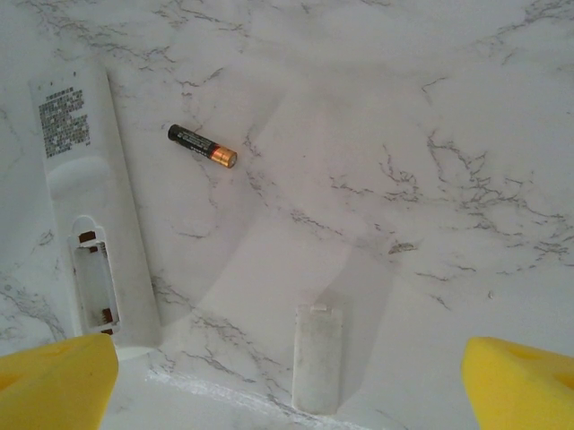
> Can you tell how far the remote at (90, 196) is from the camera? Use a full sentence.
The image puts the remote at (90, 196) at a depth of 203 millimetres.
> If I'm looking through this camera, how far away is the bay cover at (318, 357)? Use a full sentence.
From the lens, the bay cover at (318, 357) is about 187 millimetres away.
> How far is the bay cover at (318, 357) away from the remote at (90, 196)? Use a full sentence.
The Euclidean distance from the bay cover at (318, 357) to the remote at (90, 196) measures 158 millimetres.
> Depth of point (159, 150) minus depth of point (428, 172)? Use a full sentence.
The additional distance from the camera to point (159, 150), beyond point (428, 172), is 31 millimetres.
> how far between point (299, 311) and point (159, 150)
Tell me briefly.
The distance of point (299, 311) from point (159, 150) is about 129 millimetres.
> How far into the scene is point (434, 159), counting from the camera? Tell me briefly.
The range from the camera to point (434, 159) is 185 millimetres.
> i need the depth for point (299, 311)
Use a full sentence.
From where the picture was taken, point (299, 311) is about 187 millimetres away.
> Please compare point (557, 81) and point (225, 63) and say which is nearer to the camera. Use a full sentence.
In this photo, of point (557, 81) and point (225, 63), the one closer to the camera is point (557, 81).
